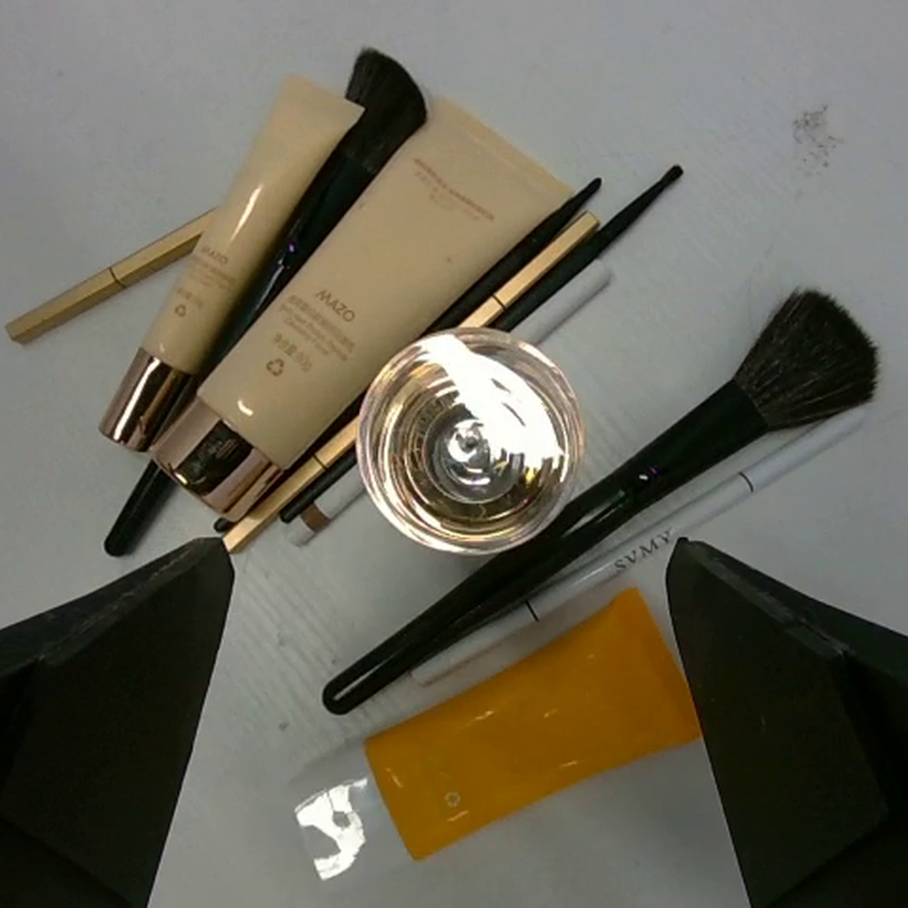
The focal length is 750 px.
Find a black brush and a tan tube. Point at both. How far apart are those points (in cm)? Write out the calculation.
Black brush: pixel (810, 367), depth ≈ 21.4 cm
Tan tube: pixel (309, 122), depth ≈ 22.7 cm
Difference across the image ≈ 16.6 cm
Depth difference = 22.7 - 21.4 = 1.3 cm
Total distance = √(difference across the image² + depth difference²) = √(16.6² + 1.3²) = 16.7 cm
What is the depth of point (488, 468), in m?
0.130
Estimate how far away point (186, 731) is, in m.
0.126
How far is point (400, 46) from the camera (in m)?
0.245
